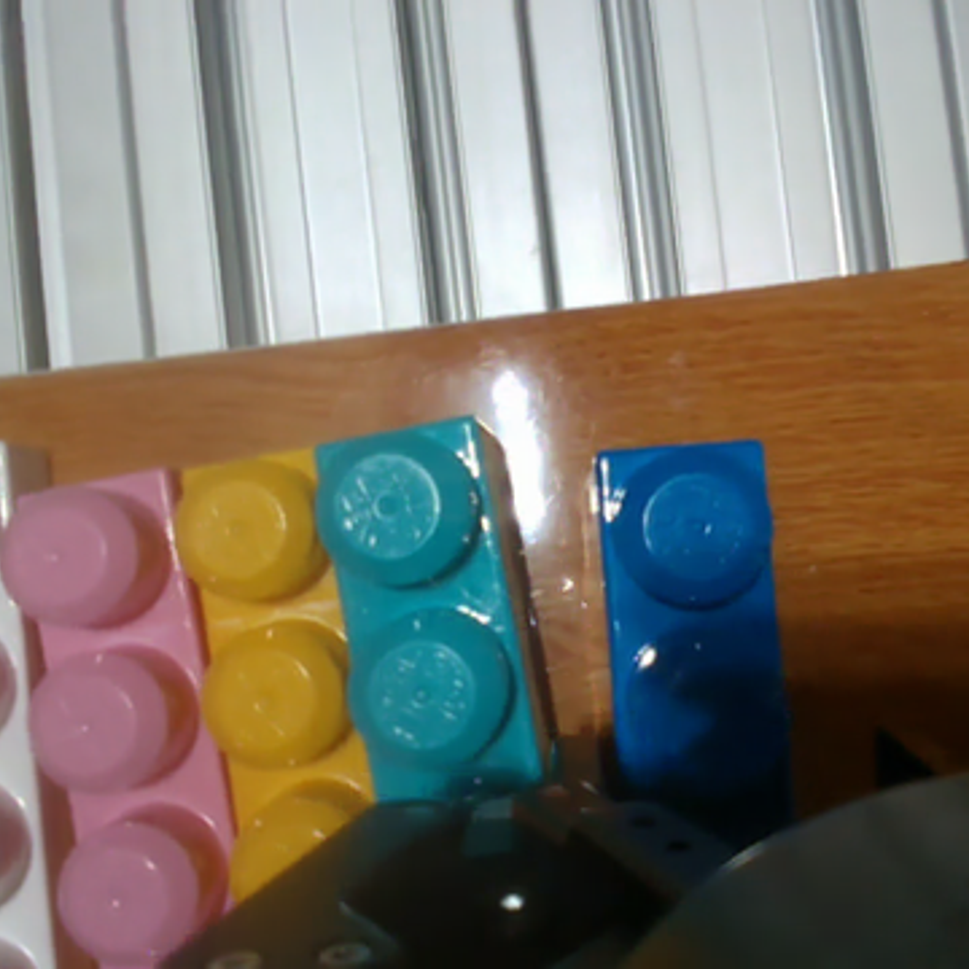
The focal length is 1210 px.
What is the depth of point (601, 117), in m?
0.267
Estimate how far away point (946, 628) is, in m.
0.255
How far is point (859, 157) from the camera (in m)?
0.264
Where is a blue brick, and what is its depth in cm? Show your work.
Location: (687, 523)
Endpoints: (611, 651), (777, 640)
Size in the image = √((777 − 611)² + (651 − 640)²) = 166 px
True size ≈ 2.9 cm
Distance from the camera = focal length × true size / size in the image = 1210 × 2.9 / 166 = 21.1 cm
